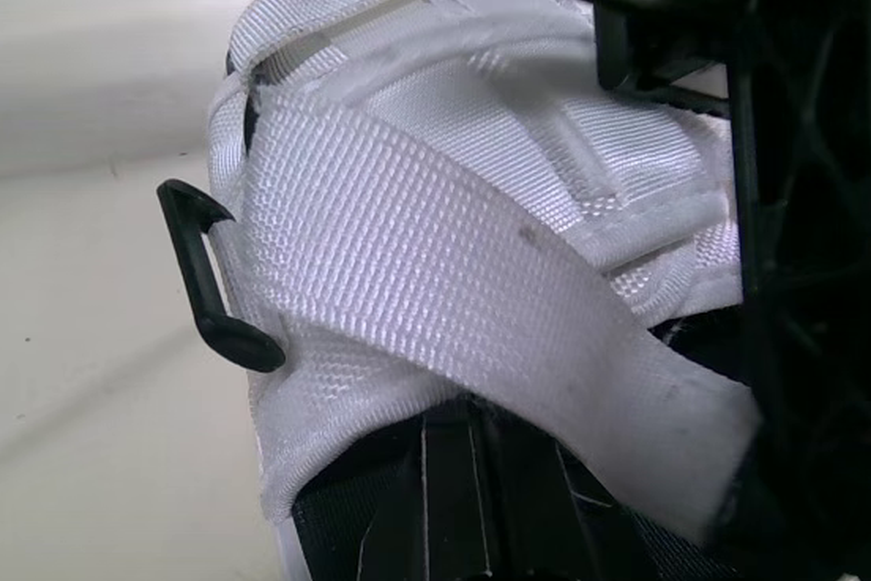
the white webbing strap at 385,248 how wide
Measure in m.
0.021 meters
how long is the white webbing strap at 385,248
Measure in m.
0.068 meters
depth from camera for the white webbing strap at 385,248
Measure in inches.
2.8 inches
